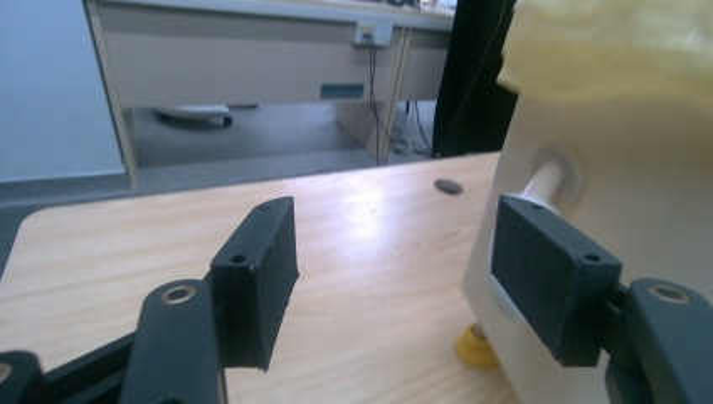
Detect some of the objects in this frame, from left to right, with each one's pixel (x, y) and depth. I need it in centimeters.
- grey office desk: [150, 53], 124.2 cm
- white power outlet box: [379, 34], 153.2 cm
- yellow rubber foot: [473, 349], 32.3 cm
- black curtain: [473, 113], 155.0 cm

